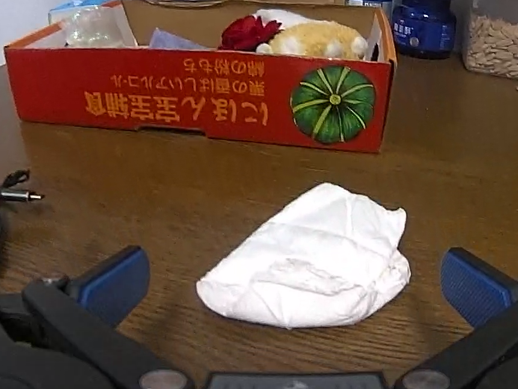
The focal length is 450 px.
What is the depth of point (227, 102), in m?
0.316
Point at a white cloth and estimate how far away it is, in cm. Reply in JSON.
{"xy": [323, 263], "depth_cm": 19.9}
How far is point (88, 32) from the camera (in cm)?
38.2
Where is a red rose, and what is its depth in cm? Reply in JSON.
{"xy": [243, 35], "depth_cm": 34.7}
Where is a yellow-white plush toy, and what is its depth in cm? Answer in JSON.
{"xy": [300, 37], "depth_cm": 32.9}
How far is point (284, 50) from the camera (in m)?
0.326
